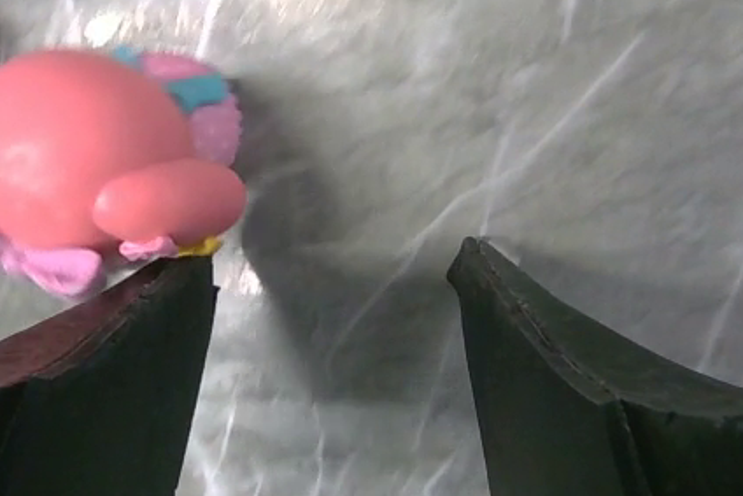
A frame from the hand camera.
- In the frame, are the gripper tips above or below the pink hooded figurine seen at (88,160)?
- below
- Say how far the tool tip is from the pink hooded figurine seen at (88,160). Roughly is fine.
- 59 millimeters
